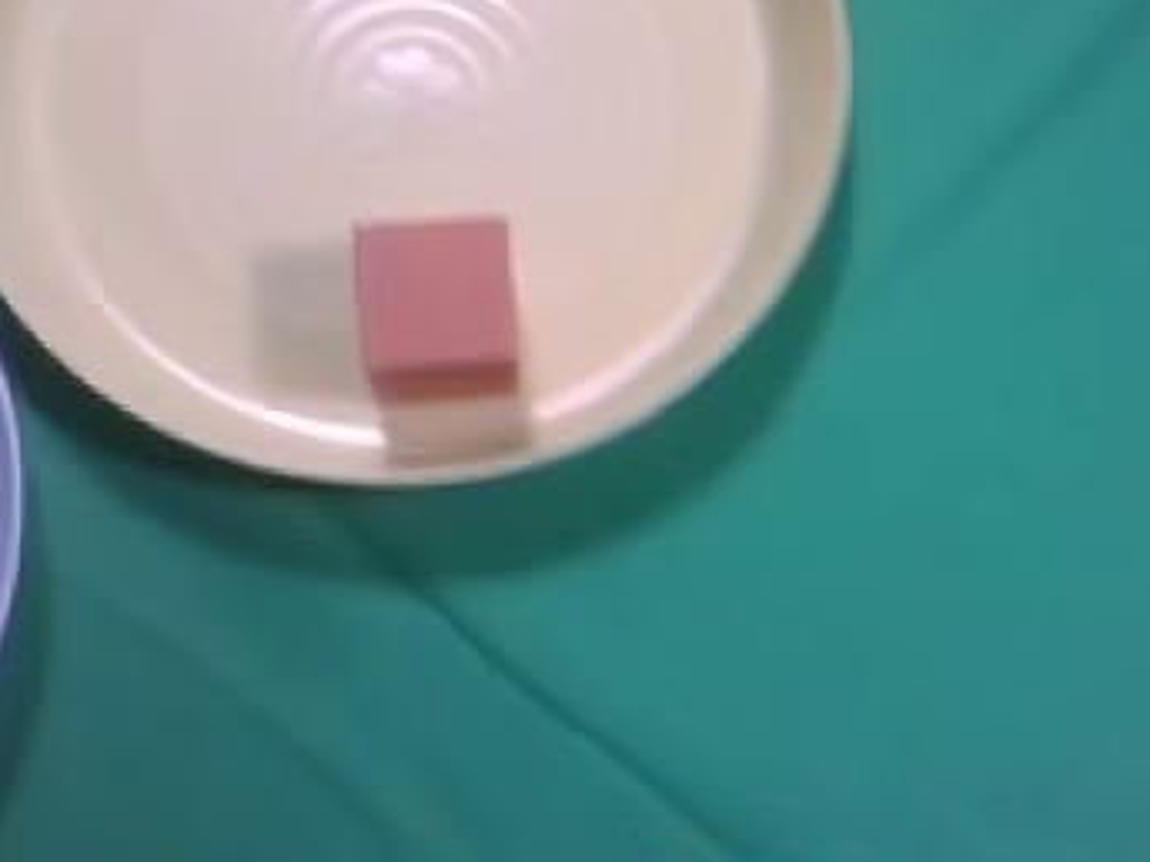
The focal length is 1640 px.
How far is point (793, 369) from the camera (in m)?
0.37
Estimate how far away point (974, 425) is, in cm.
36.9
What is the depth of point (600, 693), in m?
0.35
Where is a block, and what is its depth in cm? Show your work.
Location: (436, 278)
Endpoints: (433, 223), (442, 397)
Apparent size = √((442 - 433)² + (397 - 223)²) = 174 px
Real size ≈ 3.5 cm
Depth = focal length · real size / apparent size = 1640 · 3.5 / 174 = 33.0 cm
